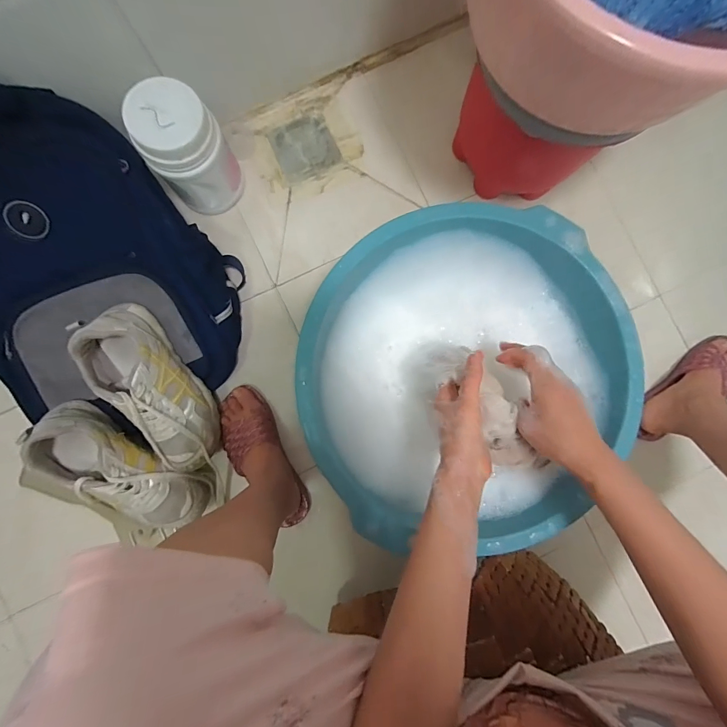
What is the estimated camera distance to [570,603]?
0.448 metres

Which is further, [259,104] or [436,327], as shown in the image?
[259,104]

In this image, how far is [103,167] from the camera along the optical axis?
1.503 ft

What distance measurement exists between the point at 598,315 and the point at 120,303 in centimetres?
63.5

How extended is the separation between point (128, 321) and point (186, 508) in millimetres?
279

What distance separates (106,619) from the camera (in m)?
0.169

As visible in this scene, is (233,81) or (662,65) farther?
(233,81)

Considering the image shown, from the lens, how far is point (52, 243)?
473 millimetres

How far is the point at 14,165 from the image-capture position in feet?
1.407

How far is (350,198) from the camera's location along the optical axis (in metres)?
0.611

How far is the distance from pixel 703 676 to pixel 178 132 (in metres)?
0.737

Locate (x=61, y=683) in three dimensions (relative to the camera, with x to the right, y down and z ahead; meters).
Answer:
(-0.131, 0.140, 0.153)

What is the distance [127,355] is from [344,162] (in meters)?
0.467

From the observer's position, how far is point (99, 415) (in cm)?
51.3

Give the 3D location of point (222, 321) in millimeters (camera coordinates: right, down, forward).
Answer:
(-211, -63, 524)

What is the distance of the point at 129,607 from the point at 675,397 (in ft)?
2.305

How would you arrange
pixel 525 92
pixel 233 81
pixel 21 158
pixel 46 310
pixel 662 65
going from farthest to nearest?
pixel 233 81
pixel 46 310
pixel 21 158
pixel 525 92
pixel 662 65

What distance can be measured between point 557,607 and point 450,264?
45.3 centimetres

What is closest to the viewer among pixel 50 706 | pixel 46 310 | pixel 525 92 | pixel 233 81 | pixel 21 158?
pixel 50 706

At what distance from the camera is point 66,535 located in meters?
0.648

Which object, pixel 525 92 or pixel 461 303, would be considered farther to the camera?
pixel 461 303

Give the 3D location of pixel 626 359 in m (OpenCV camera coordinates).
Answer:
(0.308, -0.004, 0.409)

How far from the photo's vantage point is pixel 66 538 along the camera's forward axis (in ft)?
2.121
